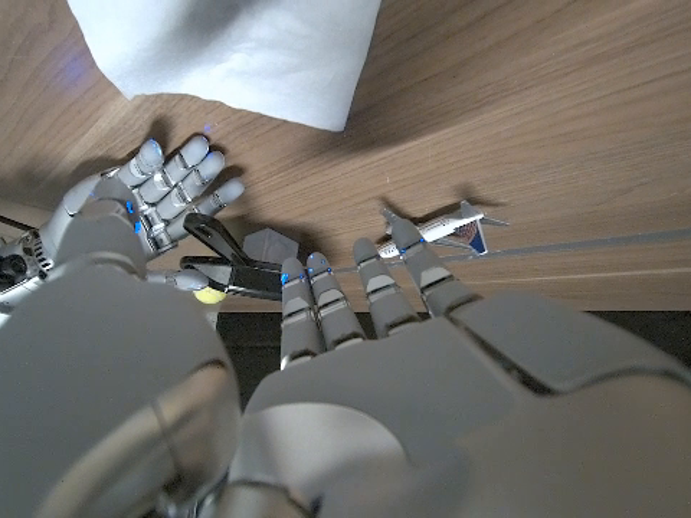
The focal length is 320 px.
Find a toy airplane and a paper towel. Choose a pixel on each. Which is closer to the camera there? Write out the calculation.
Toy airplane: pixel (457, 222), depth ~ 27.5 cm
Paper towel: pixel (265, 56), depth ~ 18.1 cm
Compare the depths: 18.1 < 27.5
Closer: paper towel
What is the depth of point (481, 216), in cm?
26.0
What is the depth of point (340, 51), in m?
0.17
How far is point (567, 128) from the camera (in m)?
0.19
